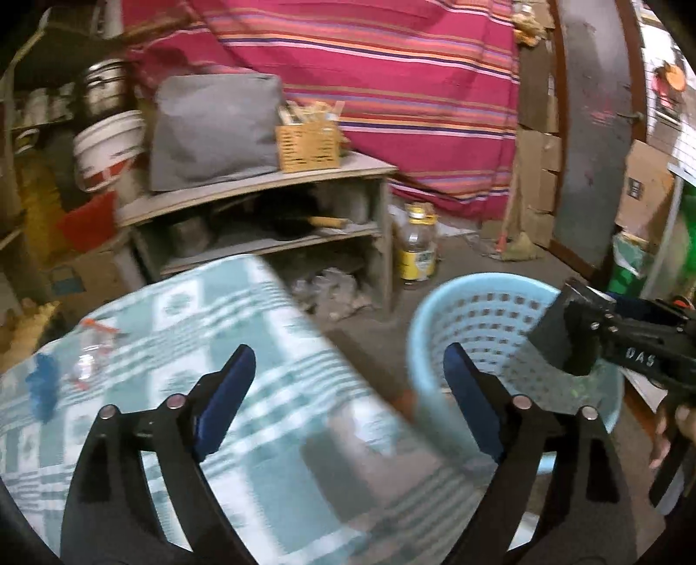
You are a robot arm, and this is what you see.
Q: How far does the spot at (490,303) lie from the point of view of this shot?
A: around 32.3 centimetres
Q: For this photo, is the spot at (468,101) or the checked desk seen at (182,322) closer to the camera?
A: the checked desk seen at (182,322)
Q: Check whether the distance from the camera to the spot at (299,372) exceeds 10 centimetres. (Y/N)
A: Y
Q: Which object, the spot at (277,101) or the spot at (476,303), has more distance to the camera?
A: the spot at (277,101)
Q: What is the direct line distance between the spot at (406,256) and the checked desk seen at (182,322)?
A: around 89.3 centimetres
